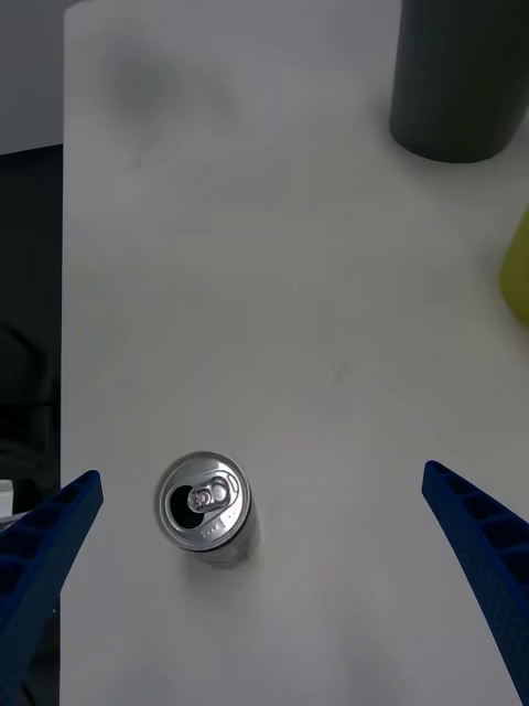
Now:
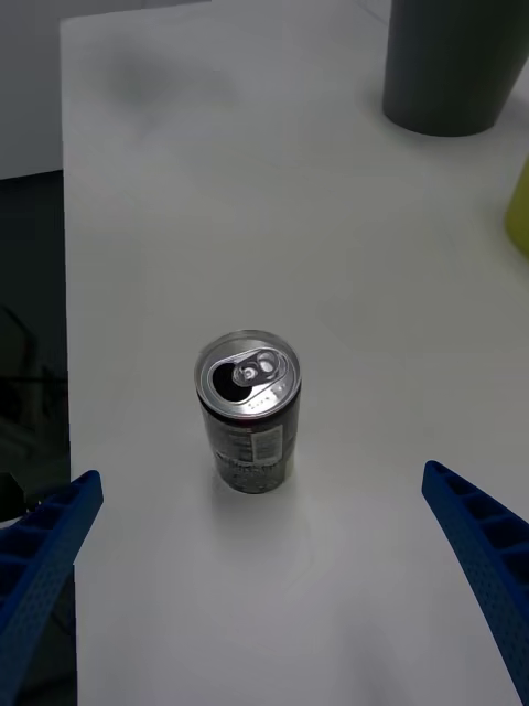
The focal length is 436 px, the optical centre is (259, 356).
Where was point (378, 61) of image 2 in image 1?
[392, 63]
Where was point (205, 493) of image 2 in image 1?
[179, 566]
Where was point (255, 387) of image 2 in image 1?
[208, 514]
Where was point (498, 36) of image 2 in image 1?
[508, 69]
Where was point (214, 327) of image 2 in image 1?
[198, 390]
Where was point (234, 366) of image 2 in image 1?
[189, 490]
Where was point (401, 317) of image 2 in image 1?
[380, 383]
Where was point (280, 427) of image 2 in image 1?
[231, 547]
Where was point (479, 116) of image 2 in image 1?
[488, 143]
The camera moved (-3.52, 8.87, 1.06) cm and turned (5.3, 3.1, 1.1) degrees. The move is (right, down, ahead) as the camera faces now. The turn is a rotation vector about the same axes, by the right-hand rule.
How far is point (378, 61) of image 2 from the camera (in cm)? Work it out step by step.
In image 1: (392, 63)
Lens distortion: too large to triangulate
Estimated depth ≈ 69.0 cm
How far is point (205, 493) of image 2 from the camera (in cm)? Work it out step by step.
In image 1: (179, 566)
Lens distortion: small
Without the rotation = (179, 566) rotated by (-5.3, -3.1, -1.1) degrees = (154, 623)
Shift in y = 623 - 493 = 130 px
Pixels from centre = 623 - 356 = 267 px
Depth = (focal length * move down - pixels from centre * move ahead) / shift = (436 * 8.87 - 267 * 1.06) / 130 = (3867.32 - 283.02) / 130 = 3584.3 / 130 = 27.6 cm
